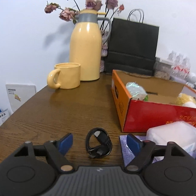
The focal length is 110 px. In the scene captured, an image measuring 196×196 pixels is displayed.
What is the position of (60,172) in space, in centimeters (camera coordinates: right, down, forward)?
(-2.3, 4.3, 5.3)

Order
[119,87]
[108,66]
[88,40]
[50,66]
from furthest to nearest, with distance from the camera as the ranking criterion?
[50,66]
[108,66]
[88,40]
[119,87]

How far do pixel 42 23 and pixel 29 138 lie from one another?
2.636 ft

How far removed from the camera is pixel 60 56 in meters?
0.70

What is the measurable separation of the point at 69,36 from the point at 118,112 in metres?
0.63

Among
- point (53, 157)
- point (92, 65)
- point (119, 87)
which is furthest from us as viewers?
point (92, 65)

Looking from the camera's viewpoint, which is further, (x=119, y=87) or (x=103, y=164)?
(x=119, y=87)

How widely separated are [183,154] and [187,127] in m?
0.11

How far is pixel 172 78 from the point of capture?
55.3 centimetres

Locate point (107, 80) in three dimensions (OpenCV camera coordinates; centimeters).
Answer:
(4.5, -8.0, 50.0)

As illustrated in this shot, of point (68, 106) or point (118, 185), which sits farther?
point (68, 106)

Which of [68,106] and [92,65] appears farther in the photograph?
[92,65]

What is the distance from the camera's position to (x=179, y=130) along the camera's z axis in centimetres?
13.7

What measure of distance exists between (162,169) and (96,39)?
0.46 meters

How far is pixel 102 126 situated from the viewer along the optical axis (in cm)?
21.7

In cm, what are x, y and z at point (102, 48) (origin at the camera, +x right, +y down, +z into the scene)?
(2.3, -26.0, 54.9)

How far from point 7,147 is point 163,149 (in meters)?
0.23

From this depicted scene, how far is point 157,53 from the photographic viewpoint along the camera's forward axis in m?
0.61

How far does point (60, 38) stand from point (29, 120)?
2.070 ft

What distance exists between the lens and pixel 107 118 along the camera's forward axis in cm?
24.4

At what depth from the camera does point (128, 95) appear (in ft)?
0.60

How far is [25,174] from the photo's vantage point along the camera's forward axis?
42mm

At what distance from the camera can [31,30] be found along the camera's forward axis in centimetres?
62.5
